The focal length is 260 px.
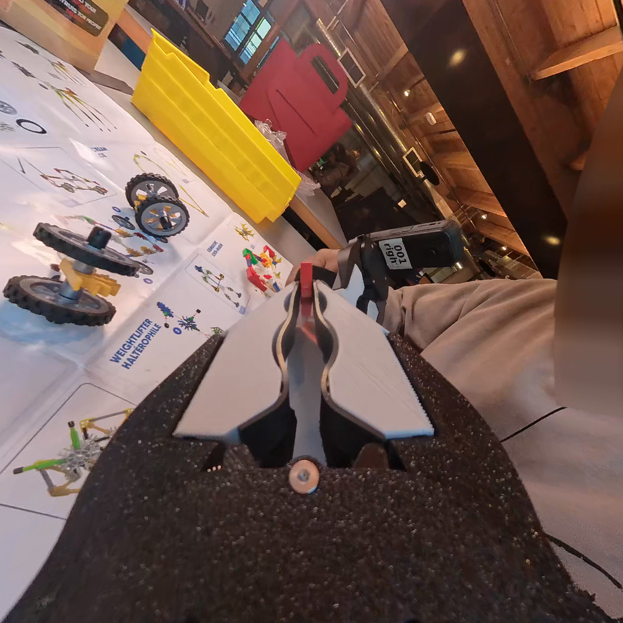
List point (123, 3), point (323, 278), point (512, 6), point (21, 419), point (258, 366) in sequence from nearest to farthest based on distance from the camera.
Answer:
point (258, 366) → point (21, 419) → point (323, 278) → point (123, 3) → point (512, 6)

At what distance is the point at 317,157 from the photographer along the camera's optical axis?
1007 millimetres

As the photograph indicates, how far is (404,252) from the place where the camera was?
0.28m

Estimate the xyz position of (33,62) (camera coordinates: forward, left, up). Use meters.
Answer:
(0.288, 0.306, 0.274)

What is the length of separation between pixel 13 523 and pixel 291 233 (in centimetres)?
65.2

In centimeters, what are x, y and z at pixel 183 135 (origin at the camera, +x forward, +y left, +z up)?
(43.7, 21.4, 29.4)

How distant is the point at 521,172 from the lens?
3.55 m

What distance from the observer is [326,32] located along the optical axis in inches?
182.10

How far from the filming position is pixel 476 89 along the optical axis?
10.404ft

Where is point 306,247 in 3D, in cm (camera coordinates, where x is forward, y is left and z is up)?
(70.2, 1.4, 17.3)

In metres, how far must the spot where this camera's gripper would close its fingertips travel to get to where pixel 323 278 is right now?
0.11

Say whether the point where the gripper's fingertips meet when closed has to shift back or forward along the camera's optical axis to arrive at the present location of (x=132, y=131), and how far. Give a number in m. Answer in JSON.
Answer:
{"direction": "forward", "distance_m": 0.210}

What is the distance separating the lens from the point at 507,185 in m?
3.69

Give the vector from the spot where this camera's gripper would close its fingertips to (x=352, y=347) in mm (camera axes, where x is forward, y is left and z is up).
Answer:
(-62, -14, -27)

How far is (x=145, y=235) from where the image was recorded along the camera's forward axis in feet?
0.82

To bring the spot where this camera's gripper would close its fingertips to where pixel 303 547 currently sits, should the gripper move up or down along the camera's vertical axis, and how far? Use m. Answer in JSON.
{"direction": "down", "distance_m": 0.053}

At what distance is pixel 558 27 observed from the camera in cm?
262.8

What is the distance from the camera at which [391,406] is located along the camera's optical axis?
0.232ft

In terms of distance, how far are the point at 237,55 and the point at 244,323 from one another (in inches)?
208.59

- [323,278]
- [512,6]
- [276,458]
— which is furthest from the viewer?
[512,6]

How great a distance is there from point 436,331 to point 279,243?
0.35 metres

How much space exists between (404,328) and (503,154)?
4.39 meters

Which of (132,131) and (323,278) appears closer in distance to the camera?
(323,278)

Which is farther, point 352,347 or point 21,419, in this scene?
point 21,419

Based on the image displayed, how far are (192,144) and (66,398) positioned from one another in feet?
1.50

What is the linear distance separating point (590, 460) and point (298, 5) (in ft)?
21.88

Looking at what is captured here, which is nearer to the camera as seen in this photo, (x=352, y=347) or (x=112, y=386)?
(x=352, y=347)
